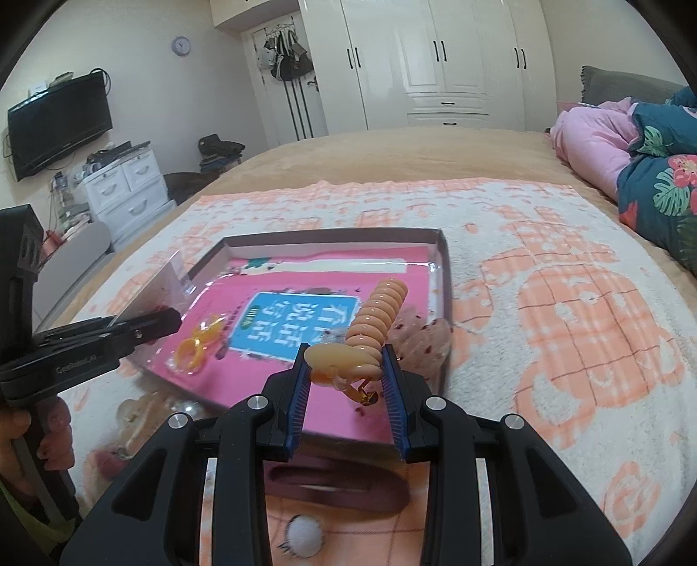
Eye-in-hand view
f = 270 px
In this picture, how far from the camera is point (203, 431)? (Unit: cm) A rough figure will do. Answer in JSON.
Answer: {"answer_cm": 7}
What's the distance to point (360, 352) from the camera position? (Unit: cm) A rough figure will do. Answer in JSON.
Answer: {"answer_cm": 11}
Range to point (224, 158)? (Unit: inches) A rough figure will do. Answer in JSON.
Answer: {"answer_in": 77}
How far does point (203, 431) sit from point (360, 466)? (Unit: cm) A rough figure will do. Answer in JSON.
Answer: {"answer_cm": 11}
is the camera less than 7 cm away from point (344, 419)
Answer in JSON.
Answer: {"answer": false}
